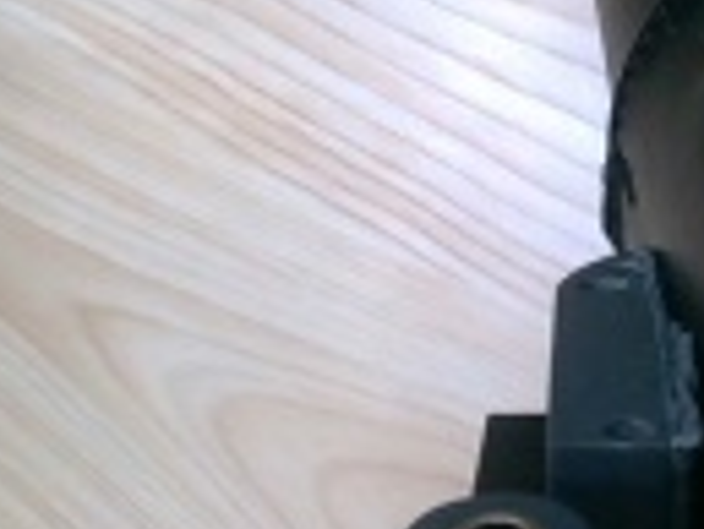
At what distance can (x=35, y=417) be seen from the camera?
0.269 metres

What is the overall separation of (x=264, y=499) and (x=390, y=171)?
0.067 metres

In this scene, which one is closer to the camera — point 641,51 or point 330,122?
point 641,51

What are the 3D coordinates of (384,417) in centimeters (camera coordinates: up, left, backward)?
(-2.8, -0.7, -22.0)

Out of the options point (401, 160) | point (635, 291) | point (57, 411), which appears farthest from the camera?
point (57, 411)

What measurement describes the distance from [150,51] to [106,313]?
0.064 m

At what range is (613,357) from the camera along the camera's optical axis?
8.8 cm

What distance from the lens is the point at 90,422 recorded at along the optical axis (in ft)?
0.853

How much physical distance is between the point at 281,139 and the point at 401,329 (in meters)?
0.057

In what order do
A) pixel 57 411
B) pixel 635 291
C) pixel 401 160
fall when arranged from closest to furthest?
pixel 635 291 → pixel 401 160 → pixel 57 411

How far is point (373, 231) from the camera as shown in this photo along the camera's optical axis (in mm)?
237

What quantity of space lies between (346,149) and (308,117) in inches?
0.54

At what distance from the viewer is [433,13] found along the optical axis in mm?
249

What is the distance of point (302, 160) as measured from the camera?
25.4 cm

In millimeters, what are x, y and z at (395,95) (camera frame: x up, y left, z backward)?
(35, -10, -247)

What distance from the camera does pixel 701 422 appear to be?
0.082 meters

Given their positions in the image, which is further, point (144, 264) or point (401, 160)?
point (144, 264)

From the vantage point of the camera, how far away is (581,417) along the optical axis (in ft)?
0.269

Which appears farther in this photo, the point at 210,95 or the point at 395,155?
the point at 210,95

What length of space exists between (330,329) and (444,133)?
44mm

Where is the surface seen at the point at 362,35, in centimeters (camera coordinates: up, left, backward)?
(4.9, -0.3, -25.8)

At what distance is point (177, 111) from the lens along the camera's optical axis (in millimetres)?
280

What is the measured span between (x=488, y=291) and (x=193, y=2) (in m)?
0.115
